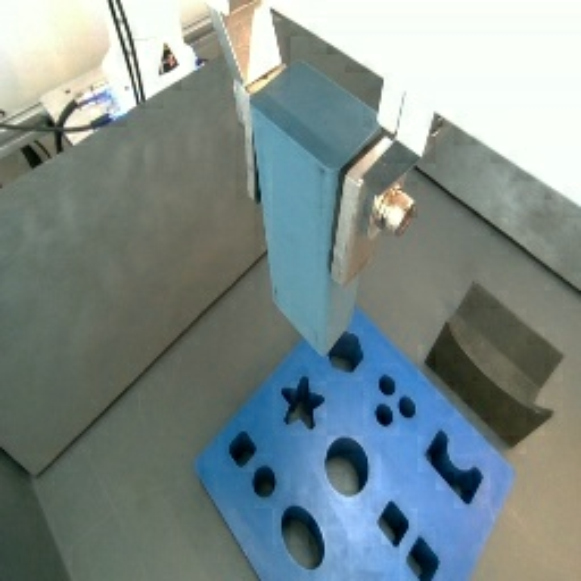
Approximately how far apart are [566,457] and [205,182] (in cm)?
50.0

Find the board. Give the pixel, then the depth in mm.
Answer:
(352, 466), 390 mm

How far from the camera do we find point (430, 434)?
0.364 meters

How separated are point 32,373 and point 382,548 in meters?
0.377

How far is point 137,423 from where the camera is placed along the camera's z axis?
417mm

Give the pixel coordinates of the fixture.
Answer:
(493, 364)

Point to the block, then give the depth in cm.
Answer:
(307,205), 12.9 cm

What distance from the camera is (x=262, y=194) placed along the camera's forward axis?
6.02 inches

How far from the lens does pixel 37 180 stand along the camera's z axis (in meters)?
0.369

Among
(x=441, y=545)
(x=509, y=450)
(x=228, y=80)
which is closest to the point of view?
(x=441, y=545)

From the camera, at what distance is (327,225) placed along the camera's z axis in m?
0.126

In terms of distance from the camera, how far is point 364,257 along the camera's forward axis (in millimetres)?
139

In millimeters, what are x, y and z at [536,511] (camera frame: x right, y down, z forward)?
(271, 176, 378)

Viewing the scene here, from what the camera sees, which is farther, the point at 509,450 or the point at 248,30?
the point at 509,450

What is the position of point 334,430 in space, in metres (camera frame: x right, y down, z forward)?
(0.053, 0.106, 0.366)

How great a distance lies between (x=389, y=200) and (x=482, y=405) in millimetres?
377

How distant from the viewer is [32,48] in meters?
0.724

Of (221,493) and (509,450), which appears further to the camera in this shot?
(509,450)

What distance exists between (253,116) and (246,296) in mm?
375

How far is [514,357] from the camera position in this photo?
455mm
